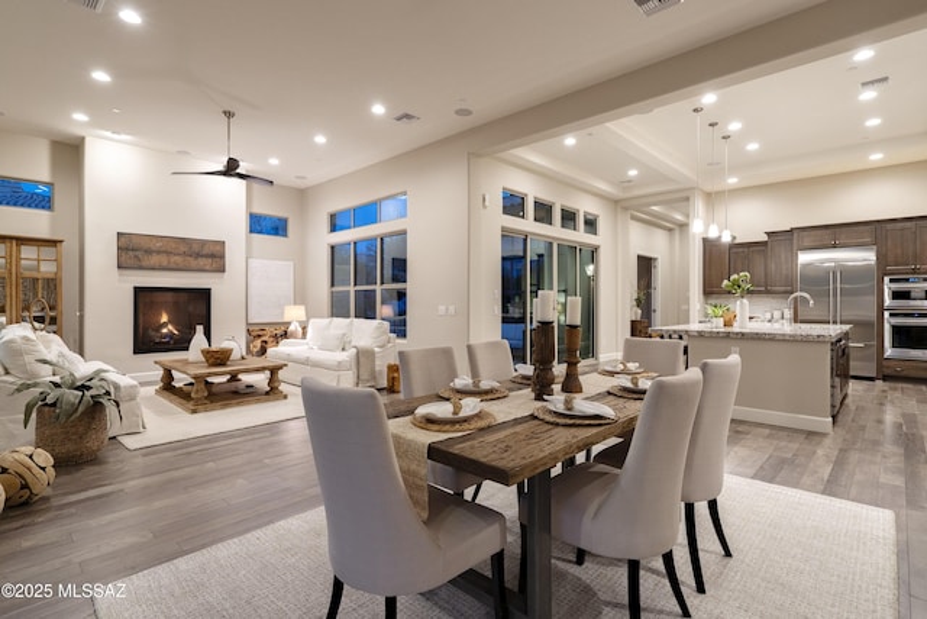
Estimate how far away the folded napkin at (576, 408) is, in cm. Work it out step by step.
Edges: (545, 402), (615, 415)
True size ≈ 28.0 cm
Size in the image = √((615 − 545)² + (415 − 402)²) = 71 px
Focal length ≈ 460 px
Depth = focal length × true size ÷ size in the image = 460 × 28.0 ÷ 71 = 181.4 cm
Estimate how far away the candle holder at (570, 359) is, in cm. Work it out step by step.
Edges: (571, 325), (571, 394)
True size ≈ 33.4 cm
Size in the image = 394 − 325 = 69 px
Depth = focal length × true size ÷ size in the image = 460 × 33.4 ÷ 69 = 222.7 cm
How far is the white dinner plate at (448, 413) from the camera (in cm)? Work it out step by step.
Edges: (413, 416), (482, 407)
True size ≈ 26.7 cm
Size in the image = √((482 − 413)² + (416 − 407)²) = 70 px
Depth = focal length × true size ÷ size in the image = 460 × 26.7 ÷ 70 = 175.5 cm
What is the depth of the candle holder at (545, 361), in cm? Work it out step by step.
Edges: (544, 321), (542, 400)
True size ≈ 37.0 cm
Size in the image = √((544 − 542)² + (400 − 321)²) = 79 px
Depth = focal length × true size ÷ size in the image = 460 × 37.0 ÷ 79 = 215.4 cm
